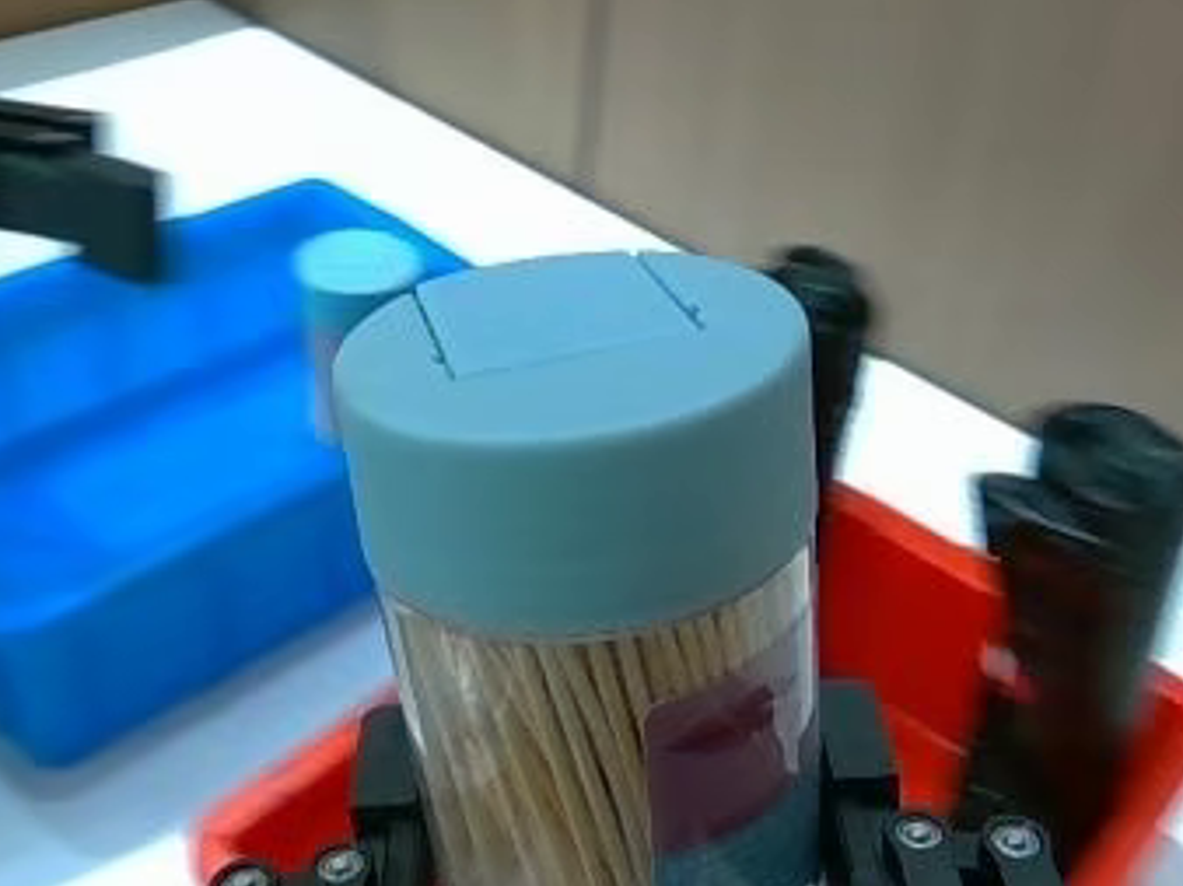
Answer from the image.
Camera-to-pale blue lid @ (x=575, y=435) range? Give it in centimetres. The camera depth at the pale blue lid @ (x=575, y=435) is 11.4cm.
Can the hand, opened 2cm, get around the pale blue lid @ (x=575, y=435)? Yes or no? No
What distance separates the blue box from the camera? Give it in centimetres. The distance between the lens and the blue box is 55.4cm.
